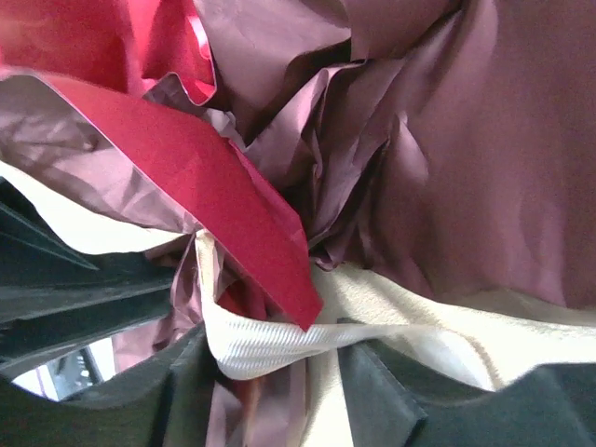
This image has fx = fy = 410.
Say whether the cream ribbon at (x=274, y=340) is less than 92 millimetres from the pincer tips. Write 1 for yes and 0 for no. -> 1
